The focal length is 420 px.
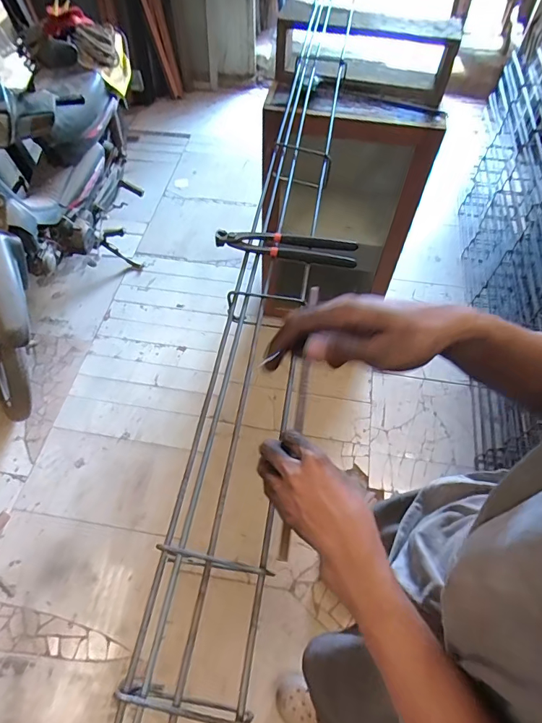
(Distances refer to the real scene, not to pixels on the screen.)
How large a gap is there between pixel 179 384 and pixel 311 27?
1251 mm

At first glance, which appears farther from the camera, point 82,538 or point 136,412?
point 136,412

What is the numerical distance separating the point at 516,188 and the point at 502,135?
1.175ft

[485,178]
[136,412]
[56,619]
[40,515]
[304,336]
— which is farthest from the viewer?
[485,178]

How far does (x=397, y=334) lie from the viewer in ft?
0.991

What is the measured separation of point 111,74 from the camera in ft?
5.819

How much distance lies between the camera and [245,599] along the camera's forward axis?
4.335ft

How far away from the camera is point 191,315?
195.2cm

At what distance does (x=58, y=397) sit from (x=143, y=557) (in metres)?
0.742

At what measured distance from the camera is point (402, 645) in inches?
12.58

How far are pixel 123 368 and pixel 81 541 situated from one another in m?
0.693

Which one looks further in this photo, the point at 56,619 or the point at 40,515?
the point at 40,515

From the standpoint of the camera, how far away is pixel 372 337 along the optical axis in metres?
0.301

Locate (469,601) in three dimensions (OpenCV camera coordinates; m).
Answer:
(0.155, 0.187, 0.326)

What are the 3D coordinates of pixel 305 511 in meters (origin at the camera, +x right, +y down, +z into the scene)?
(0.030, 0.133, 0.372)

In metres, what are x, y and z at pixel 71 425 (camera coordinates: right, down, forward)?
(-0.771, 0.247, 1.618)

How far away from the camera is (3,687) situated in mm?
1185

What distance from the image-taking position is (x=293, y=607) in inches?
52.84

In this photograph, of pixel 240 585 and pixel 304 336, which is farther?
pixel 240 585

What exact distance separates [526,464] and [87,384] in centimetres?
170.5

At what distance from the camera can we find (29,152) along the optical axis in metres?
2.198

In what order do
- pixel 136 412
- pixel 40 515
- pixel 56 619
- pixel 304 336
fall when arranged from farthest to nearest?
pixel 136 412
pixel 40 515
pixel 56 619
pixel 304 336

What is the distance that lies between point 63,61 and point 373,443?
158.0 cm
